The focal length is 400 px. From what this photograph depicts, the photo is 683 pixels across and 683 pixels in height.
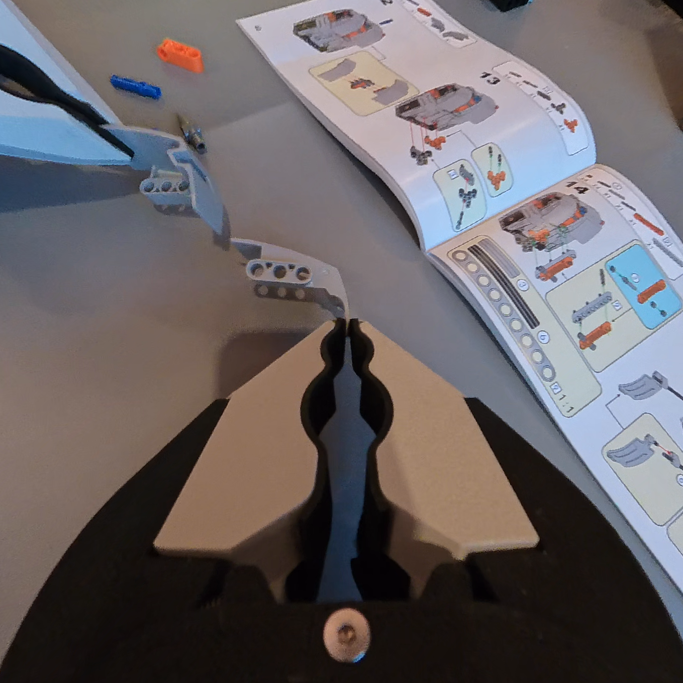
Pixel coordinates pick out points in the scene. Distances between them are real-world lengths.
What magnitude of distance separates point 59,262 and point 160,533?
154 millimetres

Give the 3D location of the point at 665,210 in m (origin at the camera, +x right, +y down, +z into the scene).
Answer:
(0.181, -0.073, 0.221)

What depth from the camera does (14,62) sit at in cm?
13.9

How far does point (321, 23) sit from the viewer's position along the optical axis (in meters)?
0.247

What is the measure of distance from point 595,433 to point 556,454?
0.066ft

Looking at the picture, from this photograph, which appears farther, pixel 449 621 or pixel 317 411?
pixel 317 411

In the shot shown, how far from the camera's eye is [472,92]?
219 mm

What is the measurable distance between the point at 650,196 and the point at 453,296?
140 mm

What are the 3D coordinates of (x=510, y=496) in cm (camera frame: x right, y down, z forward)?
(3.1, 2.8, 7.0)

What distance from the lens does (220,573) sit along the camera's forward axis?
61mm

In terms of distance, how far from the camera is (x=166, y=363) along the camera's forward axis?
162 mm

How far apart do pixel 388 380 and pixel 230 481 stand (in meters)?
0.045

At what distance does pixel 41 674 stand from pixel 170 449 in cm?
3.8

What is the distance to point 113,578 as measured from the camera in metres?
0.060

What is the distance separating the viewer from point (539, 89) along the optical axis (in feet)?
0.728

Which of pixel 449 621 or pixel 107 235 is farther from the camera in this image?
pixel 107 235

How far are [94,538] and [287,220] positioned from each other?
157 millimetres

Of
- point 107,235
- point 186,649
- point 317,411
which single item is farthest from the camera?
point 107,235

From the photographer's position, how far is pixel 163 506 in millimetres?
70

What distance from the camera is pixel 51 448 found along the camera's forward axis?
14.6 centimetres

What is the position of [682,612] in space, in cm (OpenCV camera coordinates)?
(12.9, 10.3, 14.4)

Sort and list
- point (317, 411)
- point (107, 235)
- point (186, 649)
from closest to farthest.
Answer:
point (186, 649)
point (317, 411)
point (107, 235)
